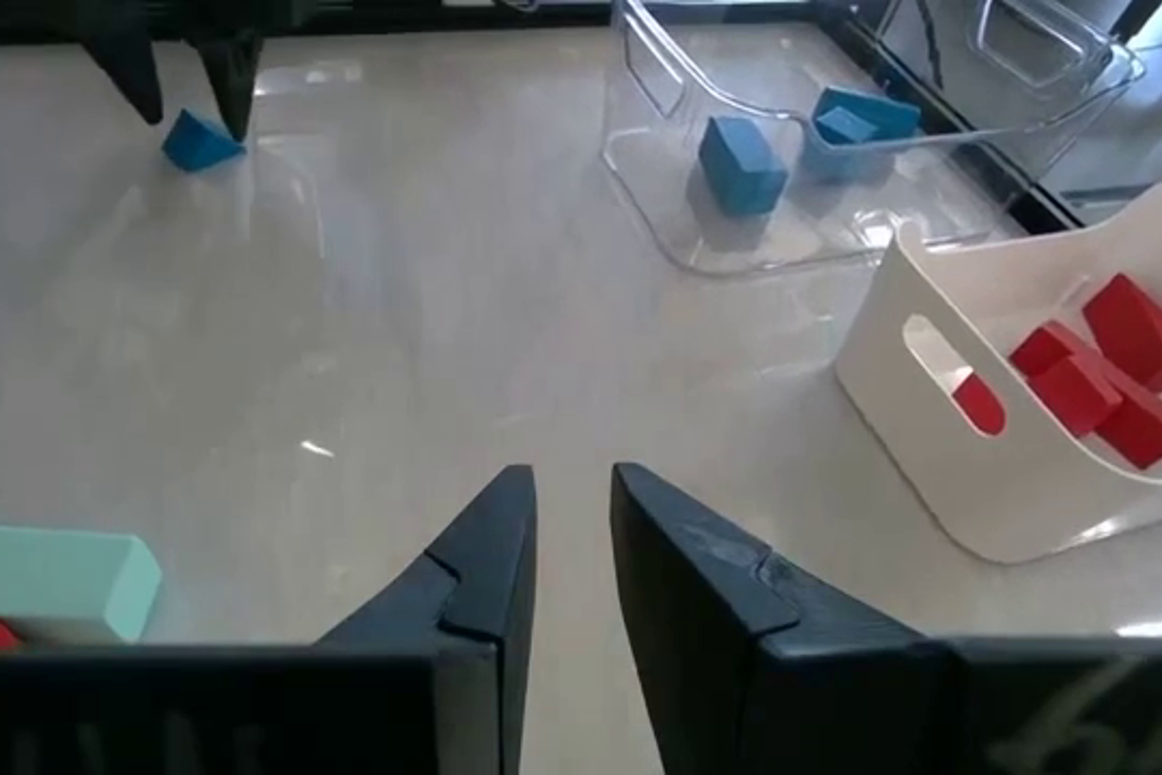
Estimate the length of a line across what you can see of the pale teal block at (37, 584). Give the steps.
True span ≈ 3.4 cm
Edge pixels: (34, 637), (42, 530)
Span in the image = √((42 − 34)² + (637 − 530)²) = 107 px
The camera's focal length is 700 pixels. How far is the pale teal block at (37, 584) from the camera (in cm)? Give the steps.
Distance = focal length × true span / span in the image = 700 × 3.4 / 107 = 22.2 cm
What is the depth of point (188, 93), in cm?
45.1
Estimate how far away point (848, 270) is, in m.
0.398
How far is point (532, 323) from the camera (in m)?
0.351
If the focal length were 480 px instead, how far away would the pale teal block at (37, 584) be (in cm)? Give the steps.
Distance = focal length × true span / span in the image = 480 × 3.4 / 107 = 15.3 cm
